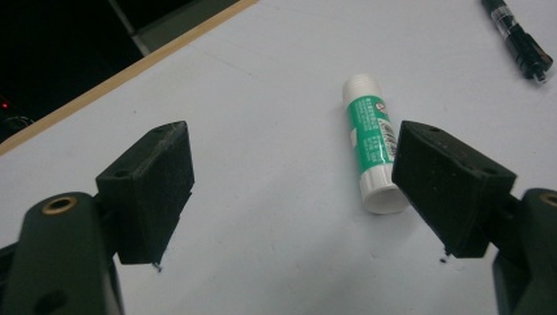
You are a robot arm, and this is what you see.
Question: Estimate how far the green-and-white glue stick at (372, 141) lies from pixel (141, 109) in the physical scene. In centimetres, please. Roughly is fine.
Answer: My estimate is 25 centimetres.

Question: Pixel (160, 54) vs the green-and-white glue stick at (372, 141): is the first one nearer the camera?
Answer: nope

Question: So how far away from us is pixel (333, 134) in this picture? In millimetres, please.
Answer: Around 204 millimetres.

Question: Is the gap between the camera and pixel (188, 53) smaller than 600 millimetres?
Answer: yep

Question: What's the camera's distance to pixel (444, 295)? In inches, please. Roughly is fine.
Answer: Estimated at 5 inches.

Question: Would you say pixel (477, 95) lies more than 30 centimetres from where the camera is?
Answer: nope

